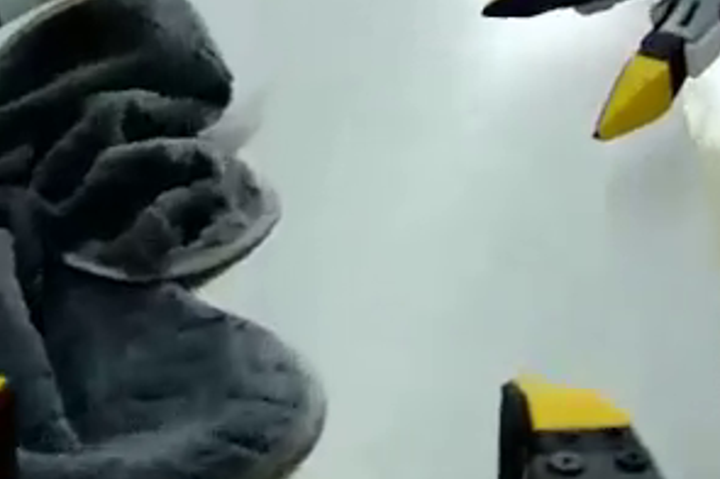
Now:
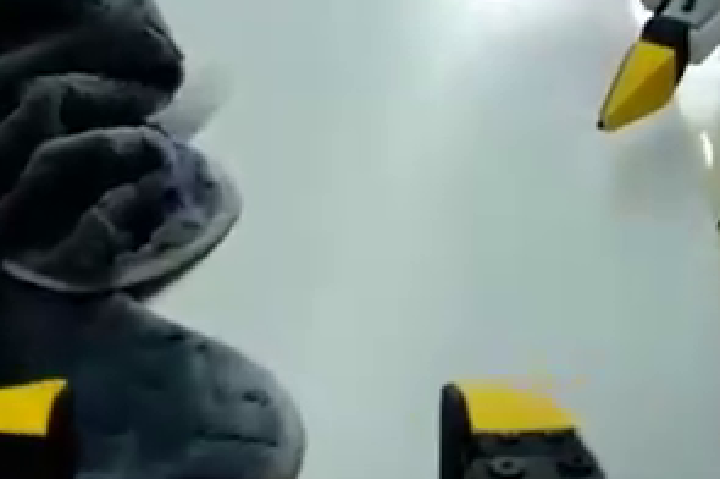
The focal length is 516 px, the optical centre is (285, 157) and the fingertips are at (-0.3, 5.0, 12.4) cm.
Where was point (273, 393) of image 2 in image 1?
[301, 367]
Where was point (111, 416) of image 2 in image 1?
[154, 384]
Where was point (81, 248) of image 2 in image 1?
[139, 241]
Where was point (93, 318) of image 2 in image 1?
[144, 303]
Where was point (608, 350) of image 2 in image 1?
[608, 344]
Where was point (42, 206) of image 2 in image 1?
[104, 205]
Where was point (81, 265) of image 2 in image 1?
[139, 257]
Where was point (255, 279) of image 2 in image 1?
[291, 273]
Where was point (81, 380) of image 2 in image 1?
[129, 354]
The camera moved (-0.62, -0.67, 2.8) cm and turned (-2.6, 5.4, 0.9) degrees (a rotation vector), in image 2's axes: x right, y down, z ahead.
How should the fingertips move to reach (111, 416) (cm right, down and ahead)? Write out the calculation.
Match in image 1: (154, 384)
Lens distortion: too large to triangulate
Depth by eye ≈ 14.7 cm
Right of the camera ≈ -5.7 cm
Down from the camera ≈ 8.5 cm
From the fingertips = (right, down, depth) - fingertips = (-5.7, 8.5, 14.7) - (-0.3, 5.0, 12.4) = (-5.4, 3.5, 2.3) cm
Between the fingers? no
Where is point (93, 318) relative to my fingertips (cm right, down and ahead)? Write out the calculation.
Match in image 1: (144, 303)
Lens distortion: too large to triangulate
Depth by eye ≈ 17.8 cm
Right of the camera ≈ -7.2 cm
Down from the camera ≈ 6.1 cm
From the fingertips = (right, down, depth) - fingertips = (-7.2, 6.1, 17.8) - (-0.3, 5.0, 12.4) = (-6.9, 1.1, 5.4) cm
Between the fingers? no
